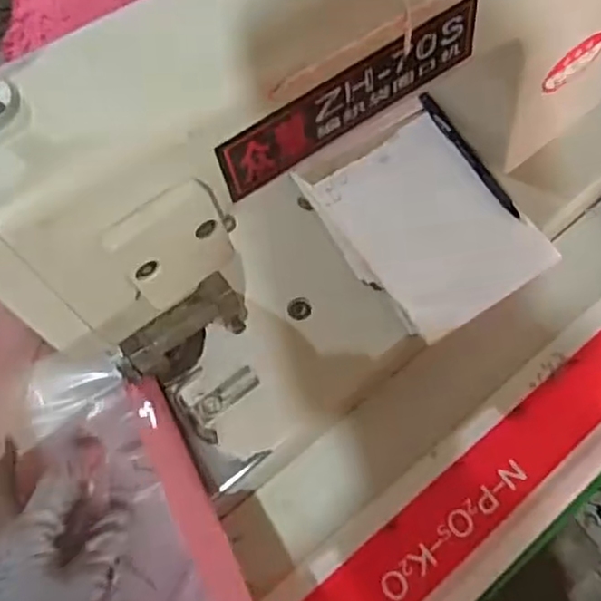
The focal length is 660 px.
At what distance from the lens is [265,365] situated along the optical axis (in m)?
0.48

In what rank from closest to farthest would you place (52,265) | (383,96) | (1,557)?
(52,265)
(383,96)
(1,557)

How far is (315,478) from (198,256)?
0.750ft

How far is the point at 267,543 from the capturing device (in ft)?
1.60

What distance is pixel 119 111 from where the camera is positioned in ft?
0.90

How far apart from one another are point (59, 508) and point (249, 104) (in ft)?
0.88

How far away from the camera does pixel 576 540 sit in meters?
1.05

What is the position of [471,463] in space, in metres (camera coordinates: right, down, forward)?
(0.125, 0.117, 0.478)

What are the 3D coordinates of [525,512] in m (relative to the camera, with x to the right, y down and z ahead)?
(0.160, 0.149, 0.467)

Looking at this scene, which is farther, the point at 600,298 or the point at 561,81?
the point at 600,298

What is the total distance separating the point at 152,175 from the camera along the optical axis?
295mm

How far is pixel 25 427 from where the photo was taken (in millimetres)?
481

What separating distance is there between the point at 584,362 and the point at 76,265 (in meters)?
0.38

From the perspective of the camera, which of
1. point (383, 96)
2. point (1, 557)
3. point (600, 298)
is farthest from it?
point (600, 298)

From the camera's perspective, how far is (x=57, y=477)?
1.432 ft

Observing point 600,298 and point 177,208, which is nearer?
point 177,208

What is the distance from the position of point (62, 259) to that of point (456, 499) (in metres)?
0.32

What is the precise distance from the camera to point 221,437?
1.510ft

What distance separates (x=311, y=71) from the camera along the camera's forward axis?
302 millimetres

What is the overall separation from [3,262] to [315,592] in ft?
0.99

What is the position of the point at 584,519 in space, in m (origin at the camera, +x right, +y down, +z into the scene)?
(0.467, 0.357, 1.072)

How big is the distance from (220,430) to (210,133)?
23.2 cm

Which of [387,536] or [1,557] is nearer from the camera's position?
[1,557]
